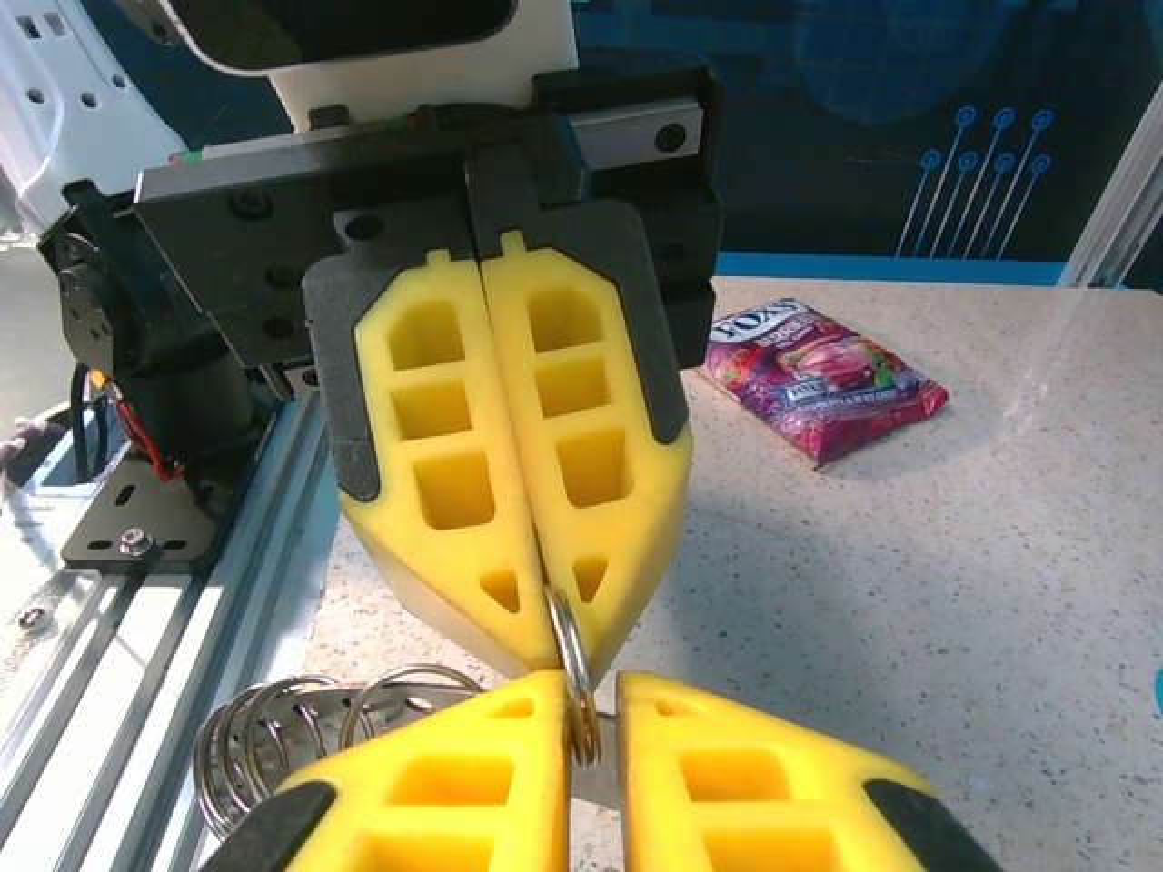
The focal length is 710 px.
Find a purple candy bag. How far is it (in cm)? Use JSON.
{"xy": [820, 378], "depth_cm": 45.8}
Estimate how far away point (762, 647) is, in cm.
33.2
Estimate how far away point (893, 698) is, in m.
0.315
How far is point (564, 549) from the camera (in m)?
0.099
